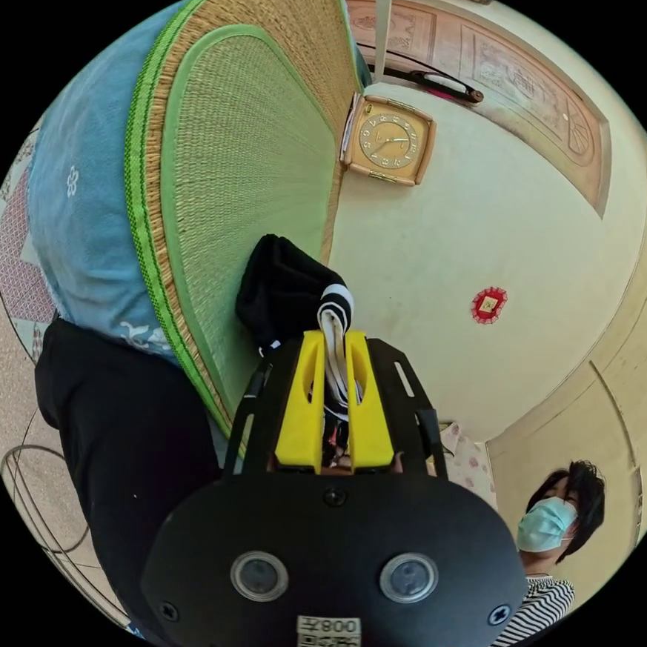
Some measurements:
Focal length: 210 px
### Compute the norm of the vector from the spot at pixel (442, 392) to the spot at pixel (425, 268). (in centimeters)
137.7 cm

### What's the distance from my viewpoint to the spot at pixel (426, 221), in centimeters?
105.1 cm

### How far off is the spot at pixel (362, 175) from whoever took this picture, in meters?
0.976 m

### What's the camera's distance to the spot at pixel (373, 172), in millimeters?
867 mm

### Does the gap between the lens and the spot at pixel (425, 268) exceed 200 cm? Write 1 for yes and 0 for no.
0

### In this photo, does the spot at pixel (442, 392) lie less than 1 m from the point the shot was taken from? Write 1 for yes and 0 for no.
0

